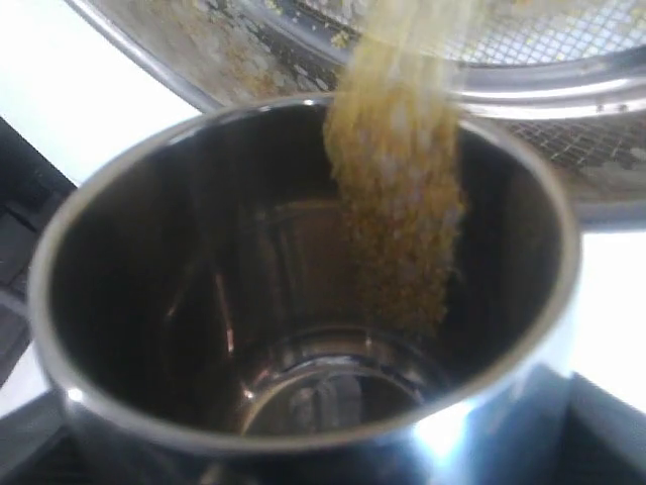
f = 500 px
Compute the depth of the surface at (458, 442) in camera coordinates.
Answer:
6.1 centimeters.
Would the surface at (597, 371) be more than 20 centimeters from the camera in this shot?
Answer:
Yes.
Tell which is farther away: the surface at (113, 265) or the surface at (193, 458).
Answer:
The surface at (113, 265) lies farther out.
I'd like the distance from the camera to the surface at (632, 340).
Answer:
Maybe 27.0 centimeters.
I need to know if the surface at (17, 119) is closer than 21 centimeters to the camera.
Answer:
No.
distance camera the surface at (188, 140)
Answer:
The depth is 10.8 centimeters.
Using depth, how far is the surface at (458, 442) from the surface at (632, 340)?
Answer:
Straight line: 25.9 centimeters.
Give me the direct distance from the surface at (597, 371) to the surface at (193, 458).
Answer:
Approximately 33.1 centimeters.
